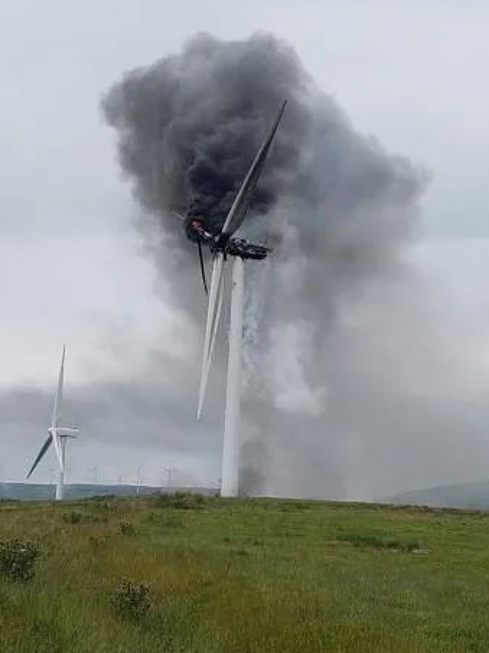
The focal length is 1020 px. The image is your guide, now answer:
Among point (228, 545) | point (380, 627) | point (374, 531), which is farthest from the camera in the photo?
point (374, 531)

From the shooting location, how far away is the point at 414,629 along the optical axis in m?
23.1

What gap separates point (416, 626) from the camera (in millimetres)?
23604

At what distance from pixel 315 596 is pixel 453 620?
3.47 meters

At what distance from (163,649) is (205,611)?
5291mm

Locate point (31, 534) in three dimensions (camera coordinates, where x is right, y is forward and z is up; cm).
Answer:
(-779, 3670, -763)

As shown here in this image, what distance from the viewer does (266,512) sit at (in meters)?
66.0

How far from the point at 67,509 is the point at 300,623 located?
44293 millimetres

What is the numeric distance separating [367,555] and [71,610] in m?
25.0

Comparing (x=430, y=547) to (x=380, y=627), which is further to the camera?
(x=430, y=547)

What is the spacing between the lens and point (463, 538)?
177 ft

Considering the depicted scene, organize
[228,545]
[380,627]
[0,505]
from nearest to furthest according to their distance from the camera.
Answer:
[380,627], [228,545], [0,505]

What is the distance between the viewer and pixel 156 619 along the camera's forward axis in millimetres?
20208

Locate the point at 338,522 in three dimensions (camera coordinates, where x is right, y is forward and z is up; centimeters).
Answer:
(550, 5997, -1161)

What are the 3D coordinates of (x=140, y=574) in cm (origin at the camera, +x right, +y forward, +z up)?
(-281, 2731, -675)

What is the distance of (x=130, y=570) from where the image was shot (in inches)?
1107

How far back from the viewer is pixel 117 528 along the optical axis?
45.7 metres

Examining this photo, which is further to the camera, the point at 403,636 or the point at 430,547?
the point at 430,547

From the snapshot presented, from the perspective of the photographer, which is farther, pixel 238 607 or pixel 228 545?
pixel 228 545

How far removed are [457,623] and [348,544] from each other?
23.6m

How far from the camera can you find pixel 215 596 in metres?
24.2

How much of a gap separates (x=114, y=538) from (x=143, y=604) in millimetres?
18783

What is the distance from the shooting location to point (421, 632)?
2293 centimetres
